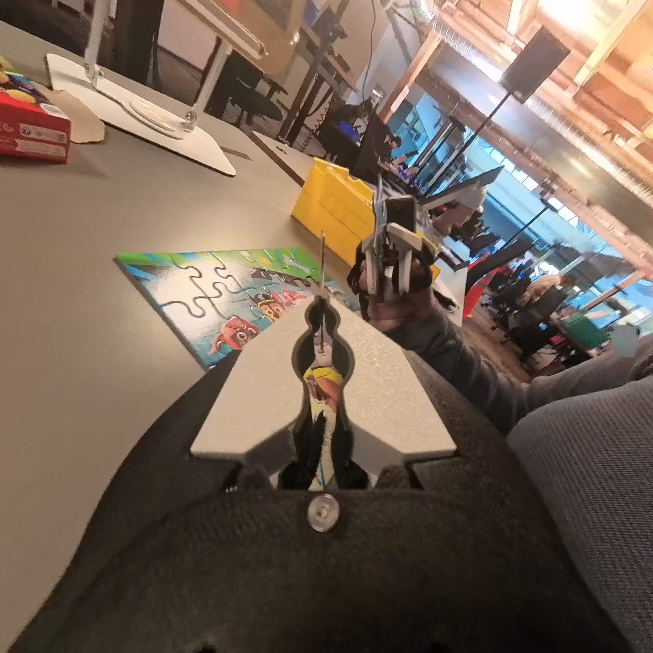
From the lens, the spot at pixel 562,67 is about 4.174 metres away.
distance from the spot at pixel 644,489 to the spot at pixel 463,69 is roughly 7.007 metres
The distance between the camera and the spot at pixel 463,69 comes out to 4.889 metres.
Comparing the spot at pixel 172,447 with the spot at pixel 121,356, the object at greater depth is the spot at pixel 121,356.
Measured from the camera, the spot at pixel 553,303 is 3.786 metres away.
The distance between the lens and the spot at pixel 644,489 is 0.184 metres.
